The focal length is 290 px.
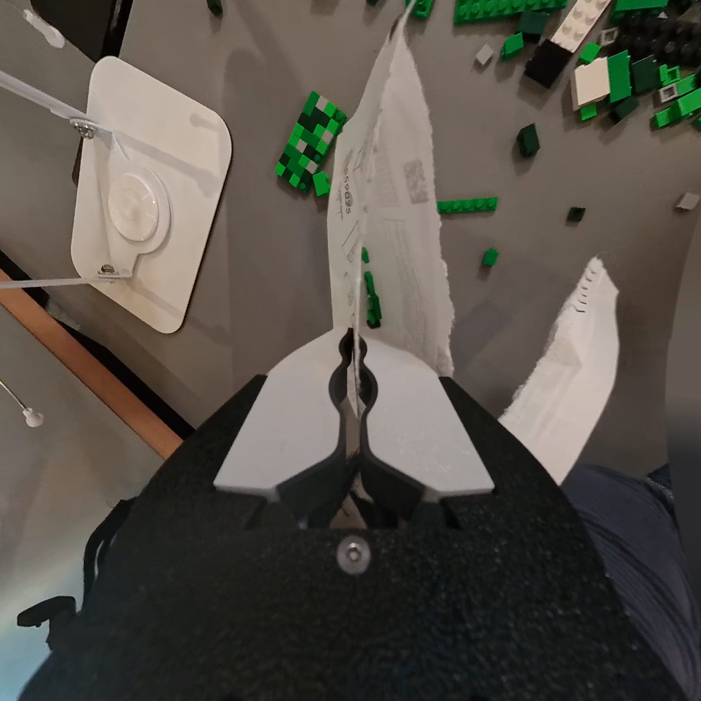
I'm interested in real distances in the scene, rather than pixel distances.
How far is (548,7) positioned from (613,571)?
0.350 m

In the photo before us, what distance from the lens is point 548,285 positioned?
0.218m

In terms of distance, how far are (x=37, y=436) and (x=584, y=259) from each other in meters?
0.638

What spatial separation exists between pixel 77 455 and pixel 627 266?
59.7 centimetres

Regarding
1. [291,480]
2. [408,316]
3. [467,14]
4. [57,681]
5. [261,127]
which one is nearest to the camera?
[57,681]

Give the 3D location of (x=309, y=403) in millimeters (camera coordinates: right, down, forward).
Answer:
(-12, 15, 85)

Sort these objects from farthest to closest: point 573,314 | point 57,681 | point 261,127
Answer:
point 261,127 > point 573,314 > point 57,681

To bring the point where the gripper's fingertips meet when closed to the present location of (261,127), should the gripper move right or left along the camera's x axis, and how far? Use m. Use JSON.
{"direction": "left", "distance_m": 0.076}

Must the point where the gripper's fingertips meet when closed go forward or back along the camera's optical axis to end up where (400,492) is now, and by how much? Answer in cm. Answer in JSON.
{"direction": "back", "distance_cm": 7.6}

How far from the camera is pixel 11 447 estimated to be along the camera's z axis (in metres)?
0.422

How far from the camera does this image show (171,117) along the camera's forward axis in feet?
0.878

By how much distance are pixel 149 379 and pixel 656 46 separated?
51.5cm

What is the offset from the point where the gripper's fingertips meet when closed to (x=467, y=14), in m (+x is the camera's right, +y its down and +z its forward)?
(0.074, -0.207, 0.046)

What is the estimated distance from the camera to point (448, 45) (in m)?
0.200

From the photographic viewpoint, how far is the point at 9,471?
0.444 m

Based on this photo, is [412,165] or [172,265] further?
[172,265]

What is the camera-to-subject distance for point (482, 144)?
209 mm

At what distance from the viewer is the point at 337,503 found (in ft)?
1.049

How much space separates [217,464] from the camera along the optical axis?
0.223 feet

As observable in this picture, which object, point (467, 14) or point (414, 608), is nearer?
point (414, 608)

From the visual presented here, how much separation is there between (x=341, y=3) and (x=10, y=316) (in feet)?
1.510

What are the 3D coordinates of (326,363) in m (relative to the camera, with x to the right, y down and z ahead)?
(-0.008, 0.004, 0.102)

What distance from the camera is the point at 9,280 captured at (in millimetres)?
370

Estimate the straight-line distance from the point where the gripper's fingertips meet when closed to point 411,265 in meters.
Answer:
0.051

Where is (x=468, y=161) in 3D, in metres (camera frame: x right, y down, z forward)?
(0.086, -0.137, 0.213)

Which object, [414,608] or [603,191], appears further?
[603,191]

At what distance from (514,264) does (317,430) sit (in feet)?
0.701
